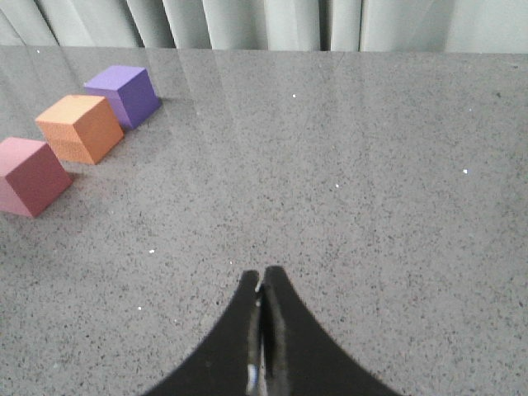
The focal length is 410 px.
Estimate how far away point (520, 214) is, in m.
0.342
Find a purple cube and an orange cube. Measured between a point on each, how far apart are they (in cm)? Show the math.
Purple cube: at (125, 86), depth ≈ 51.4 cm
Orange cube: at (81, 129), depth ≈ 46.8 cm
Gap across the image ≈ 7.1 cm
Depth gap = 51.4 - 46.8 = 4.6 cm
Straight-line distance = sqrt(gap across the image^2 + depth gap^2) = sqrt(7.1^2 + 4.6^2) = 8.5 cm
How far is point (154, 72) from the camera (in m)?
0.666
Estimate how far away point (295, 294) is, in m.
0.097
